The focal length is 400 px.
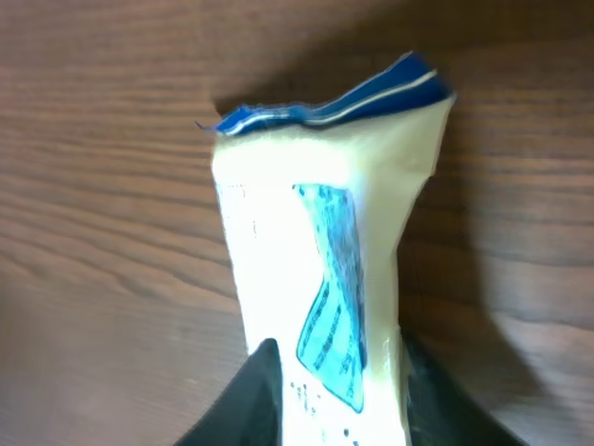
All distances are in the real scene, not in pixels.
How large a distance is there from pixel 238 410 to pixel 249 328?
0.156 meters

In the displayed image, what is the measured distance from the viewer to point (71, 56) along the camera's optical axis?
0.728 ft

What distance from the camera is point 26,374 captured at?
0.329 meters

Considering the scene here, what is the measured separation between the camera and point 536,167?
14.3 cm

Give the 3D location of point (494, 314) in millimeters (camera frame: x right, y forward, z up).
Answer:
(84, 164, -39)

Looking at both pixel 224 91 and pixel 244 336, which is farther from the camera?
pixel 244 336

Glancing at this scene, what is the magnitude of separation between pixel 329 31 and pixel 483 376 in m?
0.162

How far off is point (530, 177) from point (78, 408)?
13.37 inches

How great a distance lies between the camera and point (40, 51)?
0.230 metres

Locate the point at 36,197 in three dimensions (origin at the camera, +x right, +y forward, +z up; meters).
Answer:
(-0.164, 0.265, 0.016)

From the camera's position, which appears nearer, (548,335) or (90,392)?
(548,335)

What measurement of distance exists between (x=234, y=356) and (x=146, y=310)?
6.3cm

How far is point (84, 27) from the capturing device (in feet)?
0.699

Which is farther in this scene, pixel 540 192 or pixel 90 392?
pixel 90 392

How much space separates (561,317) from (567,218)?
4.1cm

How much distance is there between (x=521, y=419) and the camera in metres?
0.171

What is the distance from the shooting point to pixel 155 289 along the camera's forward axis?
244mm

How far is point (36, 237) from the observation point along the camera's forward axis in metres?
0.276

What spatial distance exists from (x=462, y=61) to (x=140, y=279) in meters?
0.207

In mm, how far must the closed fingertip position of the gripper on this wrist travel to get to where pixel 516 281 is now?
103

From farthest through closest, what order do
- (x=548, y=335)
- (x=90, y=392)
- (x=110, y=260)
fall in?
(x=90, y=392) > (x=110, y=260) > (x=548, y=335)

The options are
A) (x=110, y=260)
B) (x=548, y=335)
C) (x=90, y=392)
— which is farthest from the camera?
(x=90, y=392)

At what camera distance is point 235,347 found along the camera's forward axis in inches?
9.04

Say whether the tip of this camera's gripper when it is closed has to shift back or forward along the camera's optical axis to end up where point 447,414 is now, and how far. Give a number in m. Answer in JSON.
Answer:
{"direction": "back", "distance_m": 0.036}

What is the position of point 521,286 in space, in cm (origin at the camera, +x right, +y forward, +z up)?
(9.1, 15.6, -2.6)

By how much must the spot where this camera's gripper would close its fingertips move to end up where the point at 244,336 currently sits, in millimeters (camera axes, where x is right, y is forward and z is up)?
(-36, 130, -28)

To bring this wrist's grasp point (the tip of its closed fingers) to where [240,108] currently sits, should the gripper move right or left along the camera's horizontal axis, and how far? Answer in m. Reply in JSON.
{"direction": "left", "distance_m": 0.032}
